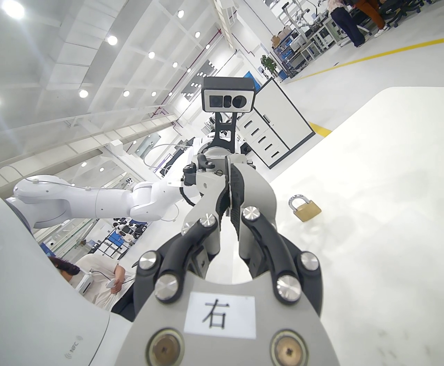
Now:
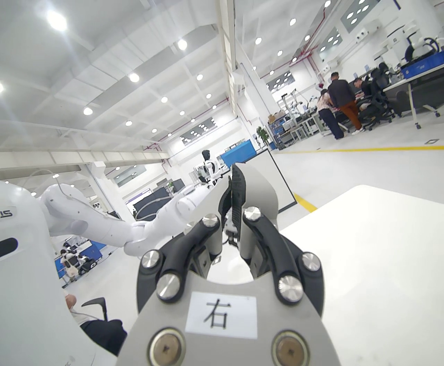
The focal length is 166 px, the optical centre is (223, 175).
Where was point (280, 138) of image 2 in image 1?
[290, 62]
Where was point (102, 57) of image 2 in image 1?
[70, 29]
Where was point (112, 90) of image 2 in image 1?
[96, 62]
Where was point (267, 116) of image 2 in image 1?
[271, 39]
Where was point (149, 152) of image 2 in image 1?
[157, 118]
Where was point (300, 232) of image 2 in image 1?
[308, 164]
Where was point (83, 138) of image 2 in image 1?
[91, 122]
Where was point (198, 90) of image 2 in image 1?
[184, 30]
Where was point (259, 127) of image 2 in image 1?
[263, 56]
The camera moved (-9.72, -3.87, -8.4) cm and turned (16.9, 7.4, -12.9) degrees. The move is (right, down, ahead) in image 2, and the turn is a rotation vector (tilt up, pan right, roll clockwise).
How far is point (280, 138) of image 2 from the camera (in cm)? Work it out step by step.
Match in image 1: (290, 62)
Lens distortion: small
Corrected for the turn = (290, 62) rotated by (-16.9, -7.4, 12.9) degrees = (274, 138)
Shift in x = 274 − 280 = -6 px, too small to triangulate
Depth ≈ 651.5 cm
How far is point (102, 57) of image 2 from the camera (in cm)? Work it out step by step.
Match in image 1: (70, 29)
Lens distortion: too large to triangulate
Depth ≈ 264.6 cm
